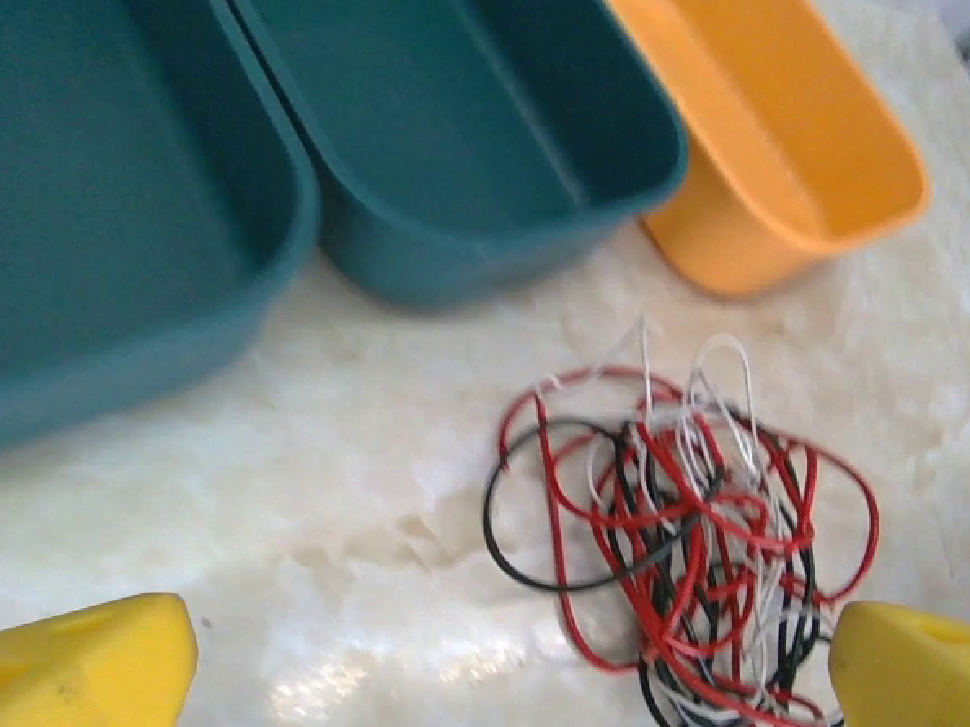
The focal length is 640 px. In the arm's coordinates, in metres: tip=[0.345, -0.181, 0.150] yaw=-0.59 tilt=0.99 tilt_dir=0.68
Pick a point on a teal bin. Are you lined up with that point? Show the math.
Teal bin: at (483, 134)
Where the gripper would land, going straight down: (336, 678)
Error right in the picture ≈ 0.036 m
Error up in the picture ≈ 0.246 m
Picture right, in the arm's axes = (cos(yaw), sin(yaw)) = (cos(-0.59), sin(-0.59)) = (0.831, -0.556)
Picture up, in the arm's axes = (-sin(yaw), cos(yaw)) = (0.556, 0.831)
Move = error right * picture right + error up * picture up = 0.036 * (0.831, -0.556) + 0.246 * (0.556, 0.831) = (0.167, 0.184) m
Target = tip + move = (0.345, -0.181) + (0.167, 0.184) = (0.512, 0.003) m
Length of the move = sqrt(0.167^2 + 0.184^2) = 0.248 m
Lined up (within 0.02 m)? 0.248 >= 0.02, so no
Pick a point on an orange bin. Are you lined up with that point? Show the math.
Orange bin: at (806, 170)
Where the gripper would land, going straight down: (336, 678)
Error right in the picture ≈ 0.243 m
Error up in the picture ≈ 0.295 m
Picture right, in the arm's axes = (cos(yaw), sin(yaw)) = (cos(-0.59), sin(-0.59)) = (0.831, -0.556)
Picture up, in the arm's axes = (-sin(yaw), cos(yaw)) = (0.556, 0.831)
Move = error right * picture right + error up * picture up = 0.243 * (0.831, -0.556) + 0.295 * (0.556, 0.831) = (0.366, 0.110) m
Target = tip + move = (0.345, -0.181) + (0.366, 0.110) = (0.711, -0.071) m
Length of the move = sqrt(0.366^2 + 0.110^2) = 0.382 m
Lined up (within 0.02 m)? 0.382 >= 0.02, so no
